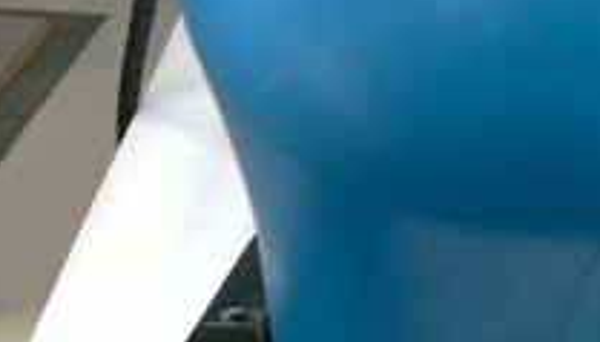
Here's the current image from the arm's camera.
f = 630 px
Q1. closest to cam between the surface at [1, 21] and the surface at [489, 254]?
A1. surface at [489, 254]

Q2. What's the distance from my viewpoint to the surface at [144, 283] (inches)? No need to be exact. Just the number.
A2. 11

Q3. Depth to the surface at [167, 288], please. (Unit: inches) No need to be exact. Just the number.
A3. 10

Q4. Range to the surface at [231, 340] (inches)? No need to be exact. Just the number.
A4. 3

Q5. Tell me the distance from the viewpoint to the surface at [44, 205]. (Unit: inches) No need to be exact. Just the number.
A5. 52

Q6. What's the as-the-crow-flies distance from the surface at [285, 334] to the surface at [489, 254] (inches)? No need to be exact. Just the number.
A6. 1

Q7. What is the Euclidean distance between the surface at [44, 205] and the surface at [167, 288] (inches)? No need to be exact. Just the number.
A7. 45

